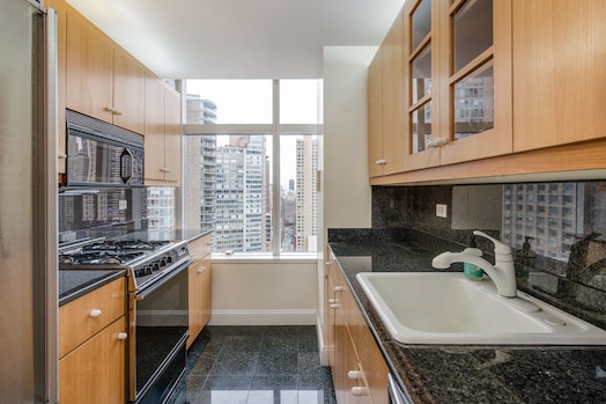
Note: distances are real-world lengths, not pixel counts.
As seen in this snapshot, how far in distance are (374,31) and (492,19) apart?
1.49 meters

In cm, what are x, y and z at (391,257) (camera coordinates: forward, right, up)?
(175, 49, -31)

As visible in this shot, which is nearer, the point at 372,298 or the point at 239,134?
the point at 372,298

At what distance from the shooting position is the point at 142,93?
2.25m

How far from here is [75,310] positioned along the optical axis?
1145 mm

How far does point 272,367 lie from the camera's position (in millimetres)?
2351

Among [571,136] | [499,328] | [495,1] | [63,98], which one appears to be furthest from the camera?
[63,98]

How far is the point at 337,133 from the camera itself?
2.33 metres

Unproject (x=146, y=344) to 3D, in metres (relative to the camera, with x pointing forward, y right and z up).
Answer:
(1.62, -0.82, -0.74)

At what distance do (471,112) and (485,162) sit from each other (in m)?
0.17

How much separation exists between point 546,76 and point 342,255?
1390 mm

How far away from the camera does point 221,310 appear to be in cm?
308

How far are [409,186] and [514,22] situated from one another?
1.70 meters

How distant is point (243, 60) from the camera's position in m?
2.56

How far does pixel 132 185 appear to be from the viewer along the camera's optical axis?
2107 millimetres

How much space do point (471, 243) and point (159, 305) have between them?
172cm

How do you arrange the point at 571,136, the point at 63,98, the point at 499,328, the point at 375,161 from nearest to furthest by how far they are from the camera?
the point at 571,136 → the point at 499,328 → the point at 63,98 → the point at 375,161

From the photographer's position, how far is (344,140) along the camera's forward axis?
2333 mm

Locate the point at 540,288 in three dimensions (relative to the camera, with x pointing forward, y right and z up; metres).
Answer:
(1.06, 0.79, -0.29)

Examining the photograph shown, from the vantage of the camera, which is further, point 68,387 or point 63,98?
point 63,98

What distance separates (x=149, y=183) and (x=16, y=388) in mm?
1775

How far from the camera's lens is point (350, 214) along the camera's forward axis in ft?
7.65

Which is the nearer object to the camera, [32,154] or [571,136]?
[571,136]
